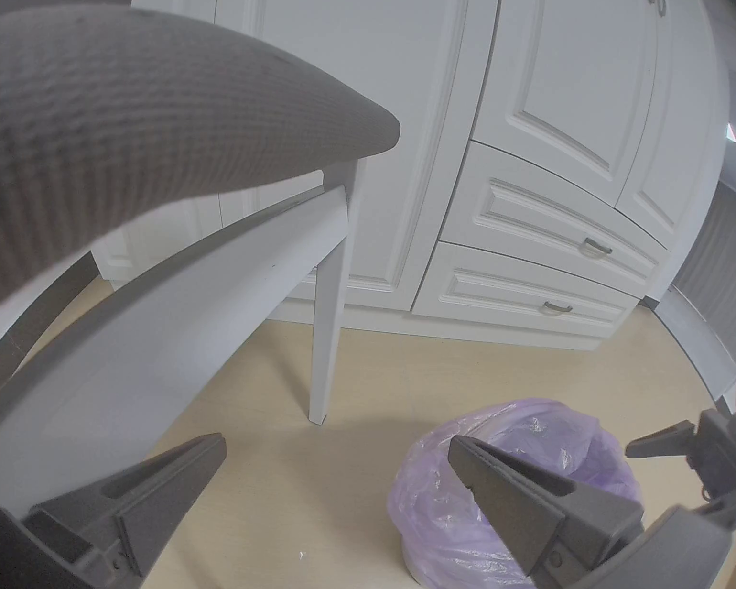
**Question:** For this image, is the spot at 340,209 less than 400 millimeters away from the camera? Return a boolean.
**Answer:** True

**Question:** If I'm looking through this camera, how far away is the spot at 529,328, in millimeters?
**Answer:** 633 millimeters

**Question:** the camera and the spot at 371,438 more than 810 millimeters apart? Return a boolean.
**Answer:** False

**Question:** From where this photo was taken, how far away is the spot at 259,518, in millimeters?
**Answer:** 248 millimeters

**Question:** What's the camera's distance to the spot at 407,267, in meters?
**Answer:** 0.492 meters

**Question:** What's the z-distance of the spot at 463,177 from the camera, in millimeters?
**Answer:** 389 millimeters

